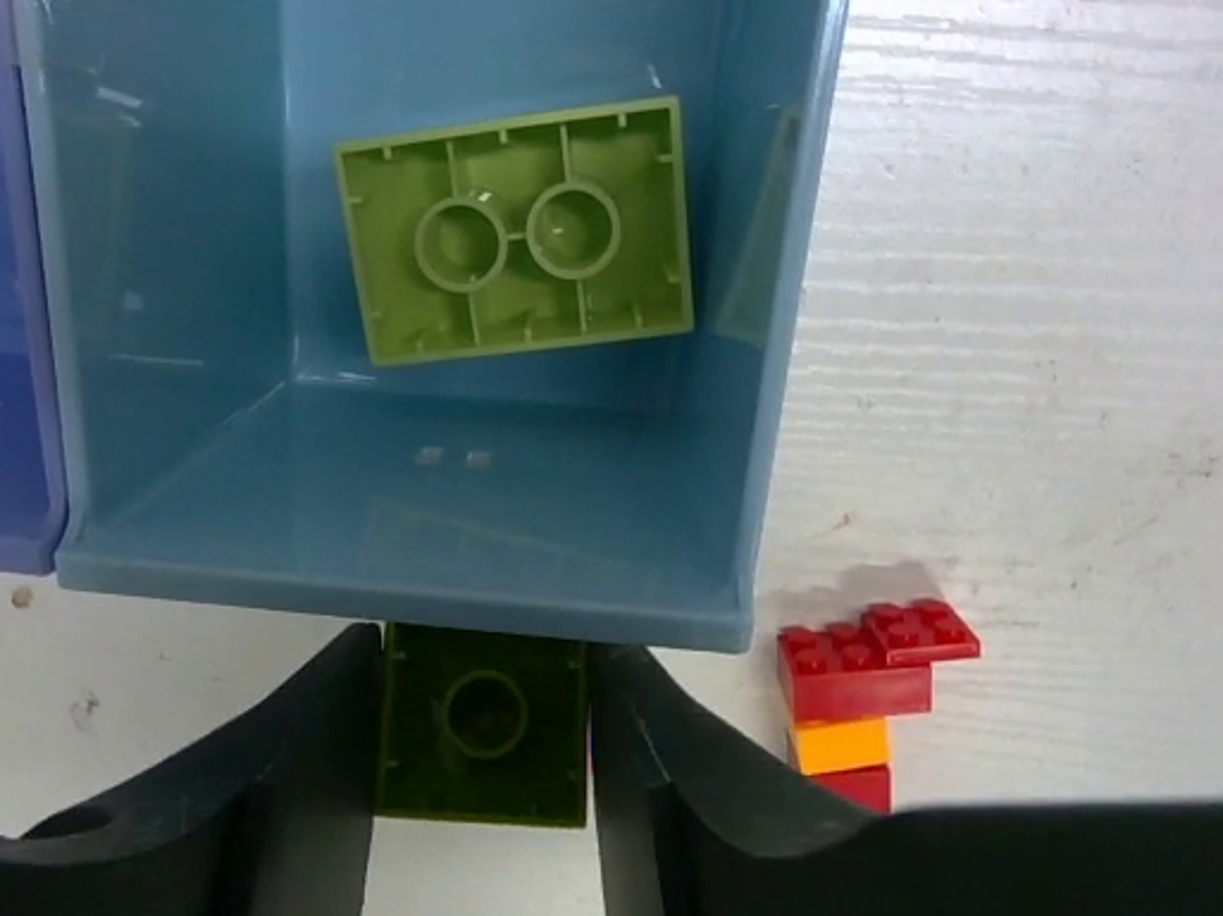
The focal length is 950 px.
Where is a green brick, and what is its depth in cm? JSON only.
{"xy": [511, 234], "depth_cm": 13.3}
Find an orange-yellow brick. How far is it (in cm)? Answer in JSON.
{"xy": [857, 745], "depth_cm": 16.9}
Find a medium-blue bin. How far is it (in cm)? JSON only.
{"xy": [566, 490], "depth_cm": 12.4}
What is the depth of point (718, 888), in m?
0.05
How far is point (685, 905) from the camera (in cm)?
5.9
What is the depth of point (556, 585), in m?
0.10
